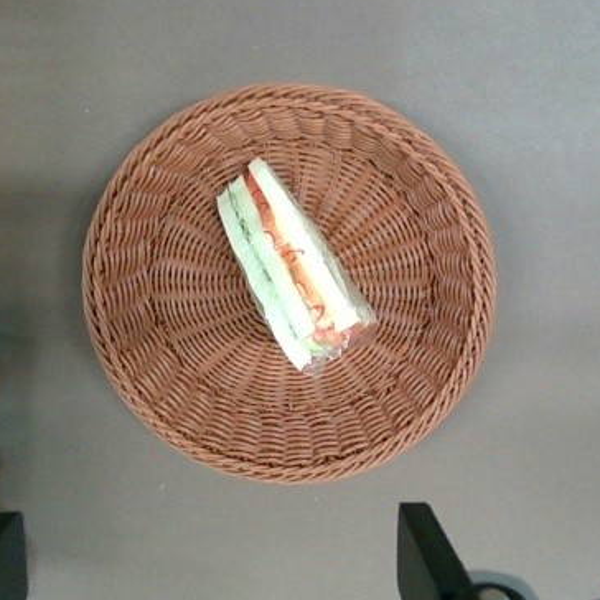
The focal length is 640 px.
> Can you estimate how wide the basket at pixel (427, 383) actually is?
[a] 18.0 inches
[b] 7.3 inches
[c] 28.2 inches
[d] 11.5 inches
d
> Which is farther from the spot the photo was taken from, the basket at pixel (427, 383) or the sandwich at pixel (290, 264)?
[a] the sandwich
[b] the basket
b
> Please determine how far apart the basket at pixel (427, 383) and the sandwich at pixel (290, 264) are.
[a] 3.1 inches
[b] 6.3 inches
b
